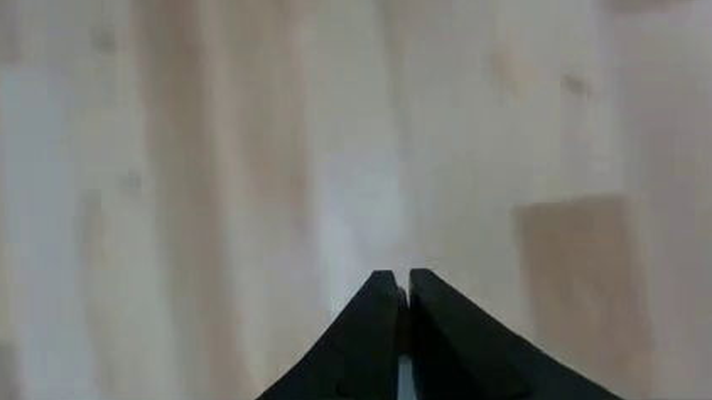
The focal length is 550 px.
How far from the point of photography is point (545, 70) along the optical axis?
8.95 inches

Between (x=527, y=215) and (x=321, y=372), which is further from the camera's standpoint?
(x=527, y=215)

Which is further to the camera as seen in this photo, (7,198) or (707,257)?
(7,198)

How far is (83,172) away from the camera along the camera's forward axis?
0.892 feet

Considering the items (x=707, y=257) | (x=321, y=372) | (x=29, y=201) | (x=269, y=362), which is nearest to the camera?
(x=321, y=372)

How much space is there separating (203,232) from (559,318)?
16.3 cm

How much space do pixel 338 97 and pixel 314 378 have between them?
0.193m

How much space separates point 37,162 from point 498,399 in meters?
0.286

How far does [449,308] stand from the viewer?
8.7 cm

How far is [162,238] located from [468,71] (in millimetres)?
162

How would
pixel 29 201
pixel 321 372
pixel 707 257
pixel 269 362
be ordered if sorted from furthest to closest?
pixel 29 201, pixel 269 362, pixel 707 257, pixel 321 372

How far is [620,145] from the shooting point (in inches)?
8.71

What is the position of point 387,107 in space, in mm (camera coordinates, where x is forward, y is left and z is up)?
(241, -13, 41)

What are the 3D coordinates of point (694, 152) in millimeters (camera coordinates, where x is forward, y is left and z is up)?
(215, -133, 19)

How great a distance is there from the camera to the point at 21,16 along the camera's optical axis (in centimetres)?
28.1

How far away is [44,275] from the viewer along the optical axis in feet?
0.906

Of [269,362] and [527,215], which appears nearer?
[527,215]

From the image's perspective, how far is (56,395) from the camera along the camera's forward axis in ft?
0.899

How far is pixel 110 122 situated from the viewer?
0.883ft

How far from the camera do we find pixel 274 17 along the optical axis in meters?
0.252

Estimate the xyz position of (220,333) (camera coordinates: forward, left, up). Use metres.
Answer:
(0.256, 0.064, -0.063)

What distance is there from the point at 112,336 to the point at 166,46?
145 mm
